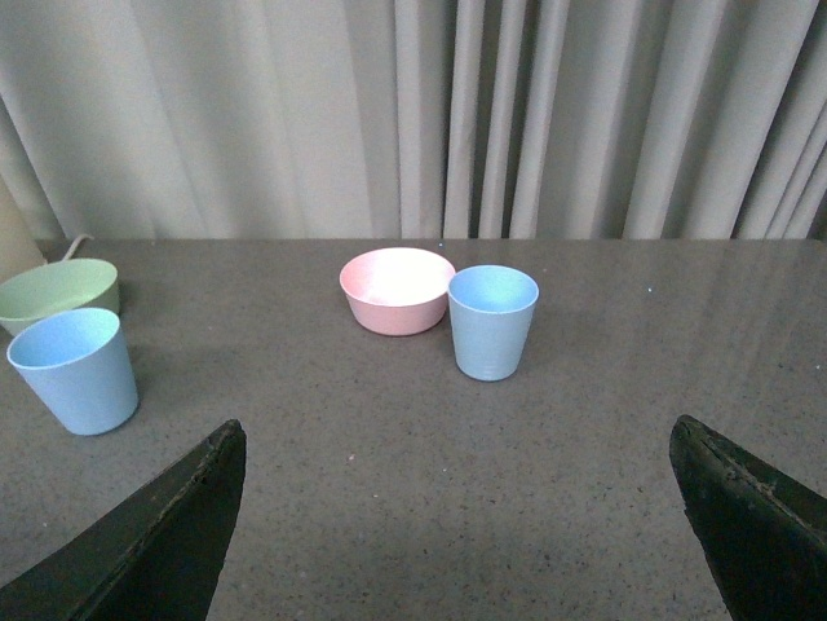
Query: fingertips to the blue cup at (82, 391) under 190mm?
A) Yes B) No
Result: B
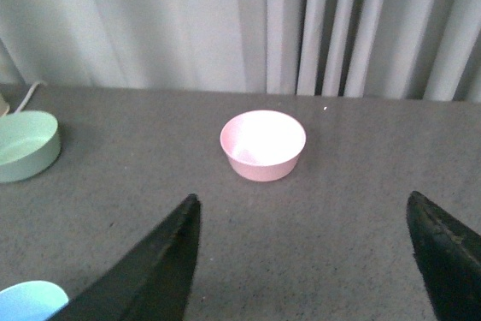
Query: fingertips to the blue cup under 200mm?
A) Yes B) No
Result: B
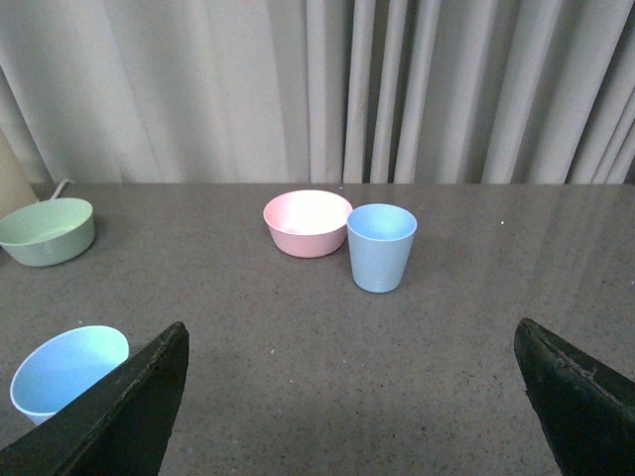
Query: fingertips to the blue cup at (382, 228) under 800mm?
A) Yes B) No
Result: A
